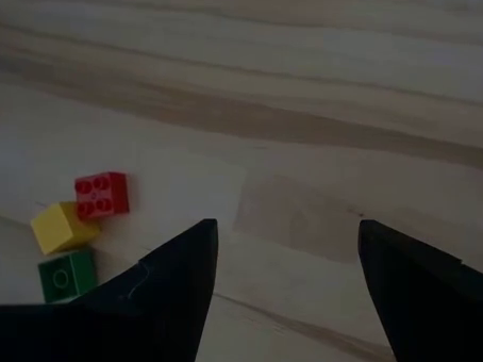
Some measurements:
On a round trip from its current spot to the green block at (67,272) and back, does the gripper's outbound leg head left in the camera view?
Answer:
yes
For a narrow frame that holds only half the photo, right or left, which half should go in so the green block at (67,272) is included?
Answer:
left
